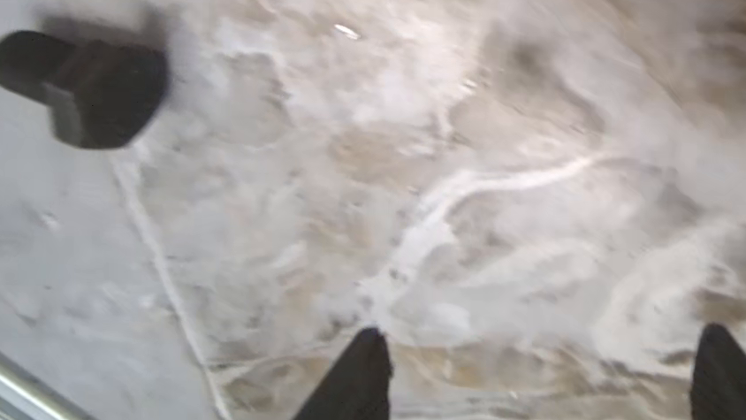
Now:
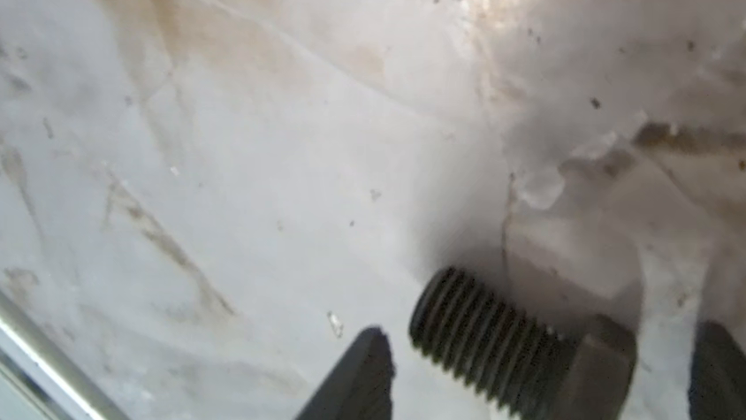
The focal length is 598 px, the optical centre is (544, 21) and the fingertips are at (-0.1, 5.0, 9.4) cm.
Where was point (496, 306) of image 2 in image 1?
[43, 39]
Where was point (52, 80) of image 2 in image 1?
out of view
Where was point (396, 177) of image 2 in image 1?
out of view
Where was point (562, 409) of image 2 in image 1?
[67, 79]
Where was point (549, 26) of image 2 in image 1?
out of view
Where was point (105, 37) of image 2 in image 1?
out of view
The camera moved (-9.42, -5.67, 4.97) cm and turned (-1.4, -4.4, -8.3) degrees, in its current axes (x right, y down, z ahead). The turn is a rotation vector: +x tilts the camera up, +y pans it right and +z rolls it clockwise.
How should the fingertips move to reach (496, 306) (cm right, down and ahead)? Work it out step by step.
Same point in image 1: (43, 39)
Lens distortion: small
Corrected for the turn = (43, 39) rotated by (1.4, 4.4, 8.3) degrees = (119, -41)
Shift in x = 119 - 496 = -377 px
Pixels from centre = 119 - 544 = -425 px
Depth = (focal length · move right - pixels from centre · move ahead) / shift = (598 · (-9.42) - (-425) · 4.97) / (-377) = (-5633.16 - (-2112.25)) / (-377) = -3520.91 / (-377) = 9.3 cm
Right of the camera ≈ -0.7 cm
Down from the camera ≈ 4.2 cm
From the fingertips = (right, down, depth) - fingertips = (-0.7, 4.2, 9.3) - (-0.1, 5.0, 9.4) = (-0.6, -0.8, -0.1) cm
Would closing now pinch that exact spot? yes
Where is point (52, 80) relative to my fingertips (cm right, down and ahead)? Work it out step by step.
Same point in image 1: out of view, so can't triangulate
Estimated depth ≈ 11.5 cm
Right of the camera = (x - centre x) · depth / focal length = (52 - 544) · 11.5 / 598 = -9.5 cm
Down from the camera = (y - centre y) · depth / focal length = (80 - 21) · 11.5 / 598 = 1.1 cm
From the fingertips = (right, down, depth) - fingertips = (-9.5, 1.1, 11.5) - (-0.1, 5.0, 9.4) = (-9.4, -3.9, 2.1) cm
Would closing now pinch that exact spot? no
